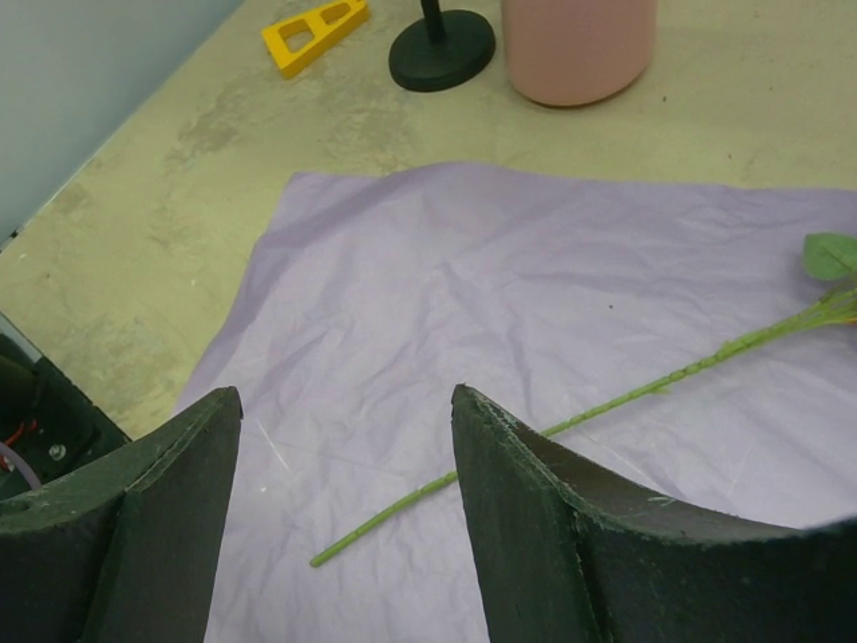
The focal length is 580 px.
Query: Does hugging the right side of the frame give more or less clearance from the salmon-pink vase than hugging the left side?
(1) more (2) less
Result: (2) less
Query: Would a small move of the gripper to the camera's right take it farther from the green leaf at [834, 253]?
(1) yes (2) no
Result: (2) no
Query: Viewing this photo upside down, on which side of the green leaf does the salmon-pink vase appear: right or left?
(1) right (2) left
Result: (1) right
